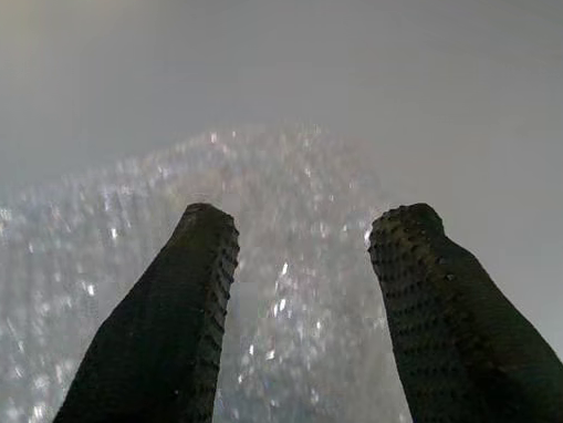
How far is the surface at (49, 299) from me, looking through this camera?
(a) 5.7 inches (b) 8.9 inches
Answer:
(a) 5.7 inches
For this photo, is the surface at (70, 231) or the surface at (25, 364) closer to the camera?
(a) the surface at (70, 231) (b) the surface at (25, 364)
Answer:
(b) the surface at (25, 364)
Measure the straight-line distance from the surface at (283, 341) to the surface at (479, 287).
(a) 1.4 inches (b) 3.2 inches
Answer:
(b) 3.2 inches
The surface at (49, 299) to the surface at (197, 250), how far?
(a) 2.3 inches (b) 3.7 inches (c) 5.7 inches
Answer:
(b) 3.7 inches
Need the farther of the surface at (479, 287) and the surface at (283, 341) from the camera.
(a) the surface at (479, 287) (b) the surface at (283, 341)
Answer:
(b) the surface at (283, 341)
Please determine how far apart the surface at (25, 364) and the surface at (85, 43) are.
(a) 5.8 inches (b) 3.8 inches (c) 13.4 inches (d) 8.8 inches
Answer:
(d) 8.8 inches
Would the surface at (197, 250) be farther from the viewpoint than the surface at (85, 43)?
(a) No (b) Yes
Answer:
(a) No
